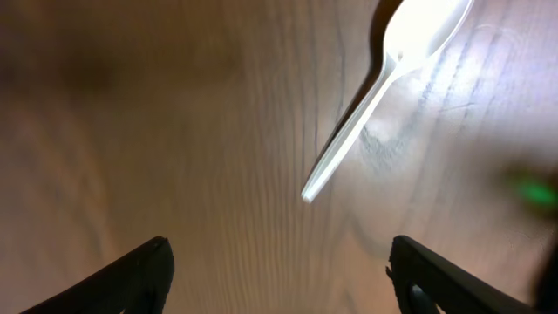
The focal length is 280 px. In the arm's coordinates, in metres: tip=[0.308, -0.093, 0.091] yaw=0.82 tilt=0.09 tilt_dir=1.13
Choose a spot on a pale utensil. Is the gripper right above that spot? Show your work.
Pale utensil: at (427, 20)
Spot straight below the gripper: (264, 146)
Offset right in the image: about 0.096 m
Offset up in the image: about 0.077 m
Image right, in the arm's axes = (cos(yaw), sin(yaw)) = (cos(0.82), sin(0.82)) = (0.682, 0.731)
Image up, in the arm's axes = (-sin(yaw), cos(yaw)) = (-0.731, 0.682)
Move = offset right * image right + offset up * image up = 0.096 * (0.682, 0.731) + 0.077 * (-0.731, 0.682) = (0.009, 0.123) m
New position = tip + move = (0.308, -0.093) + (0.009, 0.123) = (0.317, 0.030) m
Distance to move = sqrt(0.009^2 + 0.123^2) = 0.123 m
Lined up (within 0.02 m)? 0.123 >= 0.02, so no
